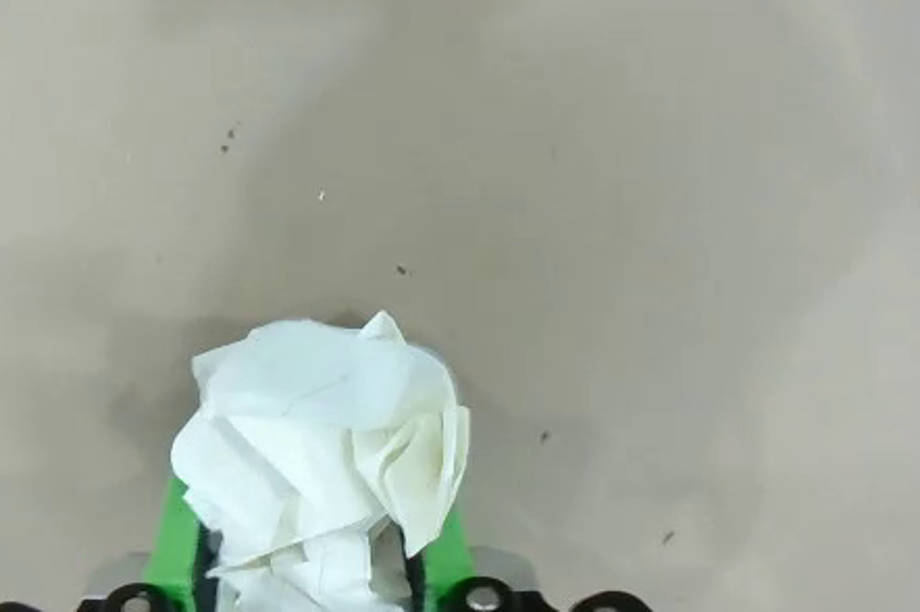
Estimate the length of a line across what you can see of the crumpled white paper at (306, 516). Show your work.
Actual size ≈ 4.3 cm
Opposite edges: (184, 496), (437, 538)
Apparent size = √((437 - 184)² + (538 - 496)²) = 256 px
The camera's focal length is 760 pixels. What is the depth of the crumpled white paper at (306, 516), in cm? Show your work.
Depth = focal length · actual size / apparent size = 760 · 4.3 / 256 = 12.8 cm
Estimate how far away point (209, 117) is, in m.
0.119
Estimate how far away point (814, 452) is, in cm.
14.7
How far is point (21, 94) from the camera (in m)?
0.117
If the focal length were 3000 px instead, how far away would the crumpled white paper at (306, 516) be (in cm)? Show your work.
Depth = focal length · actual size / apparent size = 3000 · 4.3 / 256 = 50.4 cm
